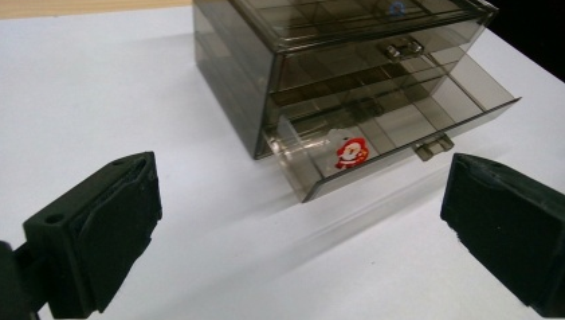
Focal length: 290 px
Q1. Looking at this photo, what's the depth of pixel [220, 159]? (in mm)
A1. Looks like 238 millimetres.

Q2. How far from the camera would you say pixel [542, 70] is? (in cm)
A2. Around 44.0 centimetres.

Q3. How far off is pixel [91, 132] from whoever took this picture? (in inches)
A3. The depth is 9.0 inches.

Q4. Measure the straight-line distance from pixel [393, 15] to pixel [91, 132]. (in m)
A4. Somewhere around 0.249 metres.

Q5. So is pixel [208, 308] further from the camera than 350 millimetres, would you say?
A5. No.

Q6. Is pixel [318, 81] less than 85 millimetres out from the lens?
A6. No.

